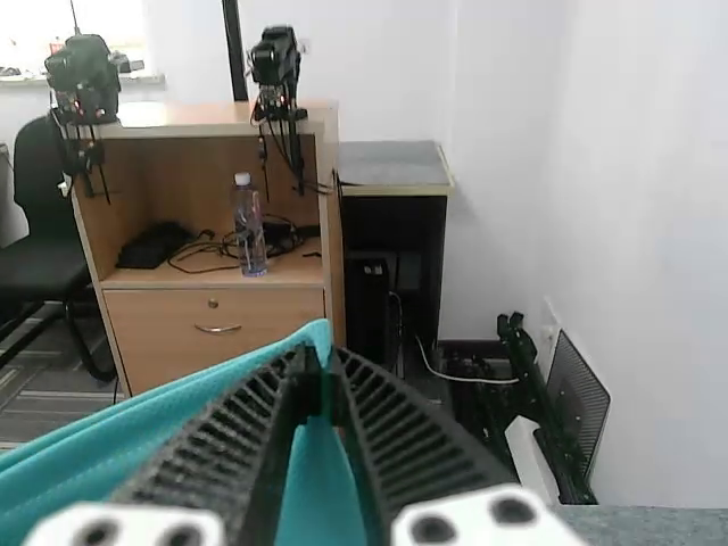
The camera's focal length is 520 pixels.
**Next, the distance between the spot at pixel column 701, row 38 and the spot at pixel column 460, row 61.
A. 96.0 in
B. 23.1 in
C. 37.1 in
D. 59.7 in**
B

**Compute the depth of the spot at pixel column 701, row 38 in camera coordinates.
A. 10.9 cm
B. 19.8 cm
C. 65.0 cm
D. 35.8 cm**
C

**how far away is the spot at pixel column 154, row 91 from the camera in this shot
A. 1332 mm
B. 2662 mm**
A

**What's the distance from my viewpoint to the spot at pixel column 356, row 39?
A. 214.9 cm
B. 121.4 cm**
B

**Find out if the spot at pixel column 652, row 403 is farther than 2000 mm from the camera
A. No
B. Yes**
A

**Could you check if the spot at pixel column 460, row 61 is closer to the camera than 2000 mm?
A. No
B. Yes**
B

